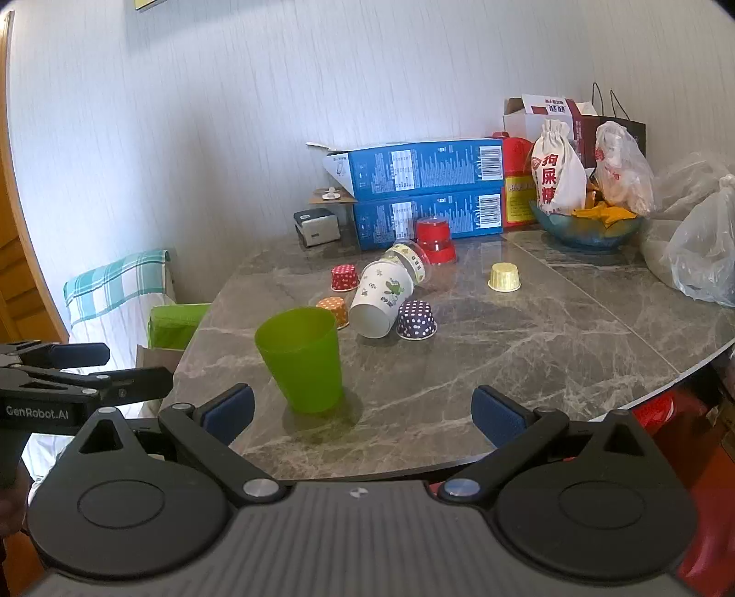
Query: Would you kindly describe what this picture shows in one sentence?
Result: An open robotic gripper faces a grey marbled table with a green cup, patterned paper cups and small cupcake liners, with blue boxes, a bowl and plastic bags towards the back.
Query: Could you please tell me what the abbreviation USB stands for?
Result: Universal Serial Bus
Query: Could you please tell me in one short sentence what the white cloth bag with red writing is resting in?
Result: The white cloth bag is resting in a blue bowl.
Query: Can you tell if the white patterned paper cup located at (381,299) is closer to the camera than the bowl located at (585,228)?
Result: yes
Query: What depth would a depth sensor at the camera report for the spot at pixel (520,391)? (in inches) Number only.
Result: 11.3
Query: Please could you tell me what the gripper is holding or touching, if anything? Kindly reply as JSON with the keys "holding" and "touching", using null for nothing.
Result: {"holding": null, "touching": null}
